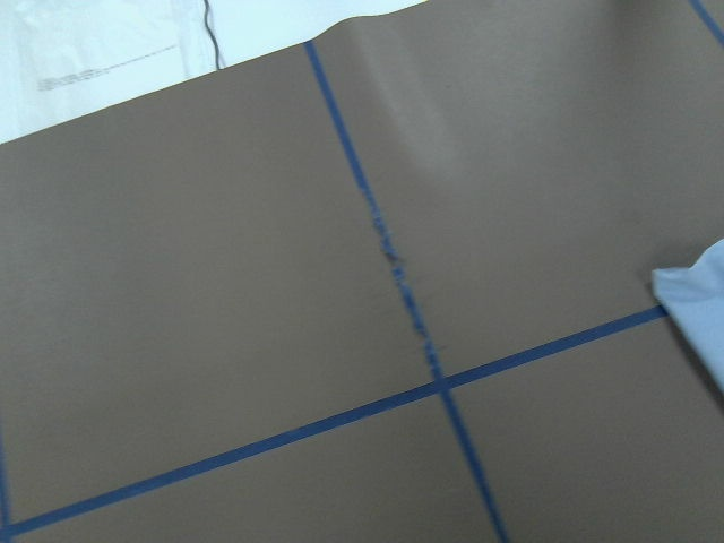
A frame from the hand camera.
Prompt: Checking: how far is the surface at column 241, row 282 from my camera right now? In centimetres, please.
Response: ~50.2 centimetres

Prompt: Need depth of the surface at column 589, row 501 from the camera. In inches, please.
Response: ~16.1 inches

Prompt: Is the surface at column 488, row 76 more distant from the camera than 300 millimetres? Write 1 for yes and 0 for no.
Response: 1

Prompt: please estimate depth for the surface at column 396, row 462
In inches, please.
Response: ~17.1 inches

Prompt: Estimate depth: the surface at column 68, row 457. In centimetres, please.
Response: ~46.7 centimetres

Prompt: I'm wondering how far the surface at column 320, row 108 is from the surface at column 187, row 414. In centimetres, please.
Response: ~33.2 centimetres

